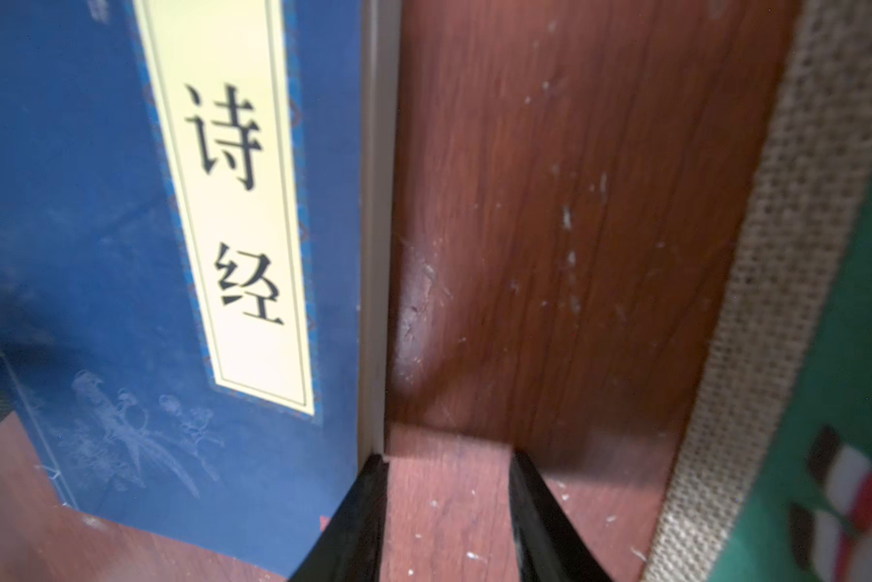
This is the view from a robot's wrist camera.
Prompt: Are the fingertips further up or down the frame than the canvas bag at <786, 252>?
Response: down

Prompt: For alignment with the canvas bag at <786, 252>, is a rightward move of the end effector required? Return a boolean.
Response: true

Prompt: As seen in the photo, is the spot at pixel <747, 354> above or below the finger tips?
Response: above

